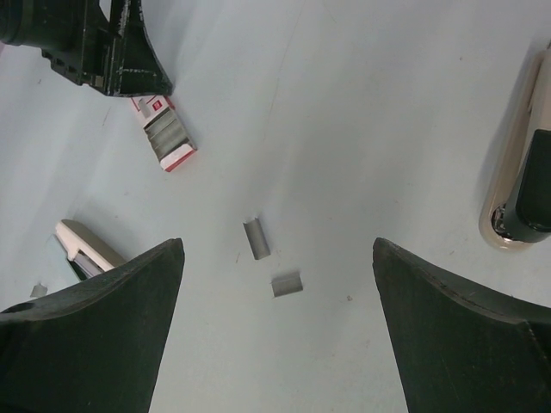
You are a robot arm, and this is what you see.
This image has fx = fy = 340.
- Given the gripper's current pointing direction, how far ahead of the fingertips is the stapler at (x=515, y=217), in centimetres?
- 3.9 cm along the approach axis.
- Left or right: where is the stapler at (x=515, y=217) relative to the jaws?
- I'd say right.
